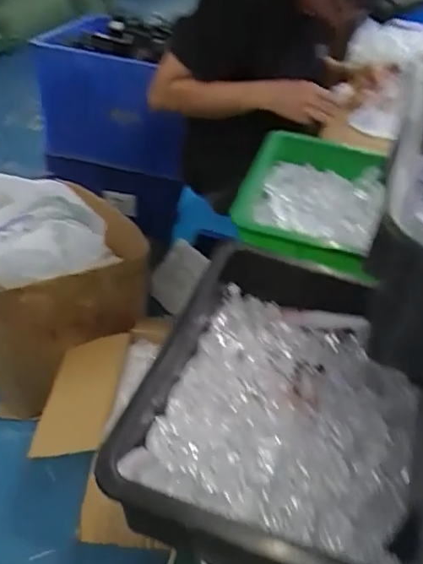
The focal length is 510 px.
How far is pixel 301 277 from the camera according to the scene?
1.593ft

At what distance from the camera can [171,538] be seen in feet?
1.155

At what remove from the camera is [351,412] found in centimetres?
43.4

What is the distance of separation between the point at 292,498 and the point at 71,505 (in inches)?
35.66

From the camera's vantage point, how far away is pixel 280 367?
47.5 cm

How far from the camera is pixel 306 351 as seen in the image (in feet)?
1.584

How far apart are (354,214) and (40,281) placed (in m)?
0.735

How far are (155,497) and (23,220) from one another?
103.1 centimetres

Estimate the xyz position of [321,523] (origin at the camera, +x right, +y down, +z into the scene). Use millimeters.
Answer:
(75, 166, 347)

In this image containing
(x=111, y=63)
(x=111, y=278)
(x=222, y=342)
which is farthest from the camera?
(x=111, y=63)

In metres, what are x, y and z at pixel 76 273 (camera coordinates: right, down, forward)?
(-0.304, -0.018, 1.144)

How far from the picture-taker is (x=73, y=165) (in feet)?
5.466

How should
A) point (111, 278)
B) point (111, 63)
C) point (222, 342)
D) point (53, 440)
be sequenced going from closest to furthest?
point (222, 342) < point (111, 278) < point (53, 440) < point (111, 63)

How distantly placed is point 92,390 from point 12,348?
0.773 ft

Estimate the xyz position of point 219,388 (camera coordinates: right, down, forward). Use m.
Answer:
(0.007, 0.092, 0.436)

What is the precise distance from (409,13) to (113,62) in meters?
0.759

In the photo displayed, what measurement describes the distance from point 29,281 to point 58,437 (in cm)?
42.5

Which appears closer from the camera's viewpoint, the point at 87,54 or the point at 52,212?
the point at 52,212

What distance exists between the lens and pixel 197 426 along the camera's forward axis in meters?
0.387

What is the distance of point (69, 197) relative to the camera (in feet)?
4.044

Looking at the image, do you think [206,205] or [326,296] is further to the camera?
[206,205]

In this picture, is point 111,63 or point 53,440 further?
point 111,63

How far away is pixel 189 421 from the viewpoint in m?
0.389
